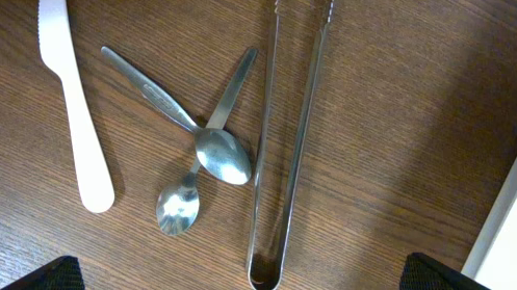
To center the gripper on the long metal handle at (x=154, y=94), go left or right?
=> left
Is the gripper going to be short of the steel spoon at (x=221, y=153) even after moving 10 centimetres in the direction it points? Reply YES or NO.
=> YES
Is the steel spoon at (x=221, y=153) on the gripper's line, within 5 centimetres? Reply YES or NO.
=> YES
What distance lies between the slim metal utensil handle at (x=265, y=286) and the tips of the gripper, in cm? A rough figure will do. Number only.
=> 15
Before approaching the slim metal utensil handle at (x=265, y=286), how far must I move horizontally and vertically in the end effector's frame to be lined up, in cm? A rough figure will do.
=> right by 2, down by 11
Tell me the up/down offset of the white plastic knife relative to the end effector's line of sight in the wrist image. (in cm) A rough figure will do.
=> up by 3
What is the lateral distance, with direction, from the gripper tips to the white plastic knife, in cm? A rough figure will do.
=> left by 13
